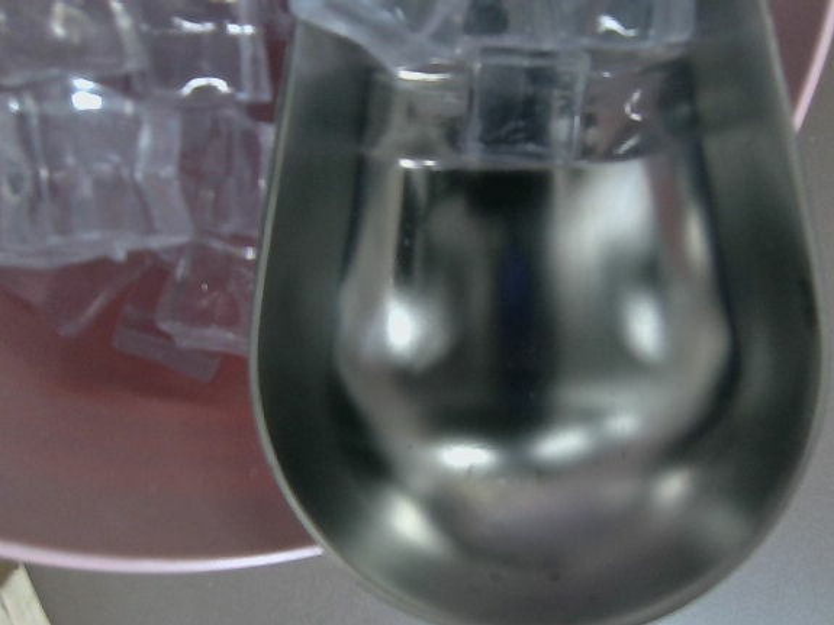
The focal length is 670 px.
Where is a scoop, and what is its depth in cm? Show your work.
Position in the image: (537, 434)
Opposite edges: (254, 348), (820, 348)
Size in pixels = 820 - 254 = 566 px
Physical size ≈ 9.9 cm
Depth = focal length · physical size / size in pixels = 670 · 9.9 / 566 = 11.7 cm
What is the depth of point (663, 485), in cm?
12.5
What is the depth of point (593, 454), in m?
0.128
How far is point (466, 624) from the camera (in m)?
0.111
